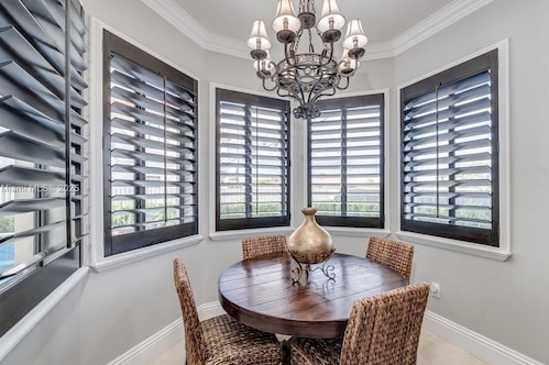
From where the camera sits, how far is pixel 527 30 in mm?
1951

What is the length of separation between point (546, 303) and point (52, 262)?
2.85m

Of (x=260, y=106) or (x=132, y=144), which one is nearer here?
(x=132, y=144)

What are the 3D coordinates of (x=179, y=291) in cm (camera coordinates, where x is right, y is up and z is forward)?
(-46, -53, 145)

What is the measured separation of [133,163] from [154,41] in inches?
39.0

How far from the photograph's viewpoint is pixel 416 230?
2.75m

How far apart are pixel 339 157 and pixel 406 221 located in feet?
3.16

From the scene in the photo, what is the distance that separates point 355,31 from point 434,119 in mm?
1289

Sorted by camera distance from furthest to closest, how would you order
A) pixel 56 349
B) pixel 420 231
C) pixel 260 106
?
pixel 260 106
pixel 420 231
pixel 56 349

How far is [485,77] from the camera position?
2.22m

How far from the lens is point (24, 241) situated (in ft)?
4.54

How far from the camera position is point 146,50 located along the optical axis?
232 centimetres

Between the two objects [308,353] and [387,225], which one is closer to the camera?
[308,353]

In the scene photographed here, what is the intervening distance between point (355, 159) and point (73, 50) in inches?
99.3

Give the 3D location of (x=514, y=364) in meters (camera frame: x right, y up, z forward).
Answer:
(1.69, -1.28, 1.95)

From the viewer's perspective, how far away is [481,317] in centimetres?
219

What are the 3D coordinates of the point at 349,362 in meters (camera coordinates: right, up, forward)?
(0.31, -0.75, 1.19)

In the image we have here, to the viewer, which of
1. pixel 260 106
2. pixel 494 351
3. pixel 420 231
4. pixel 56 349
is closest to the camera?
pixel 56 349

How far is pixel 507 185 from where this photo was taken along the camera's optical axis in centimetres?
203

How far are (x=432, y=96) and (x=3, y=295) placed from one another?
309cm

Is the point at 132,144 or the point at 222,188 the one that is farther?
the point at 222,188

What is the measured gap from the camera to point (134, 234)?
2.21 meters

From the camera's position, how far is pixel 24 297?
1.16m
